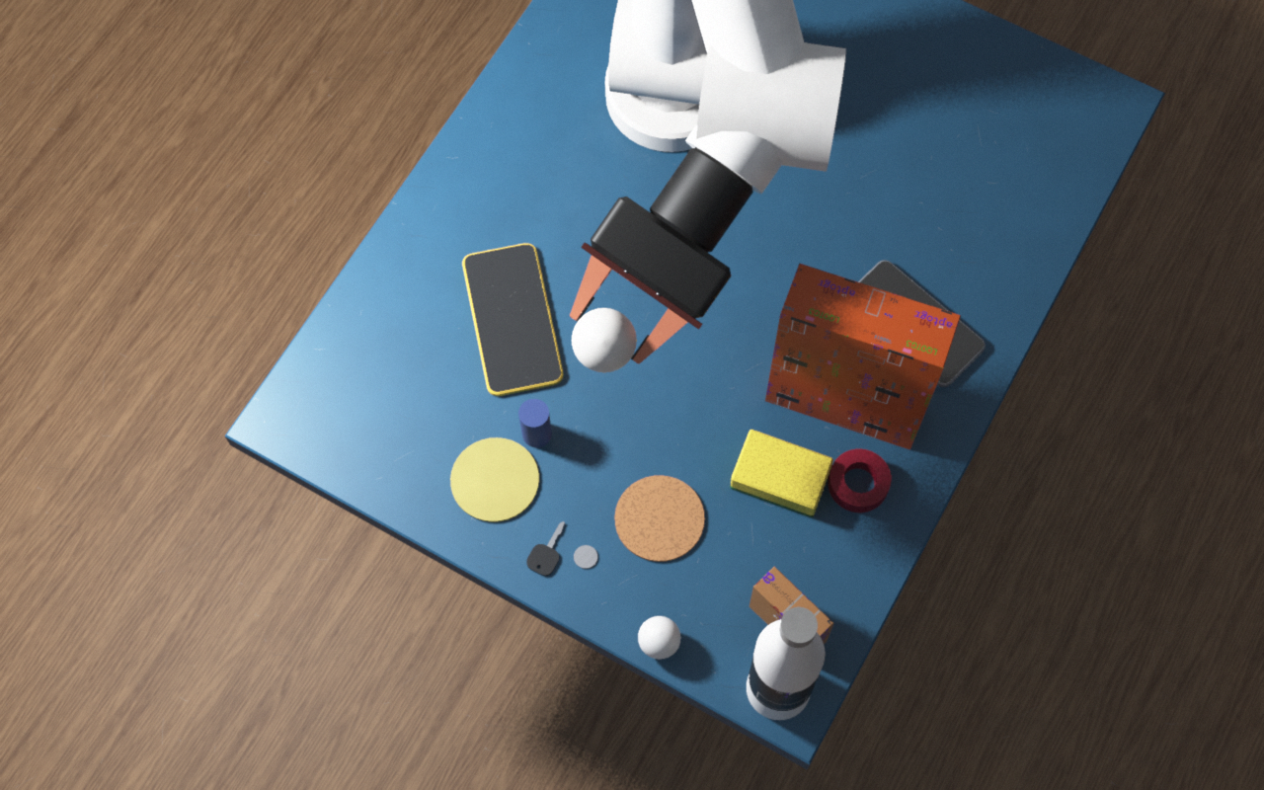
the spot at pixel (684,550) or the spot at pixel (929,578) in front: the spot at pixel (684,550)
the spot at pixel (36,449) or the phone at (513,320) in front: the phone at (513,320)
the coaster at (659,518) / the spot at pixel (689,26) distance: 0.5 m
the spot at pixel (36,449)–the phone at (513,320) distance: 0.9 m
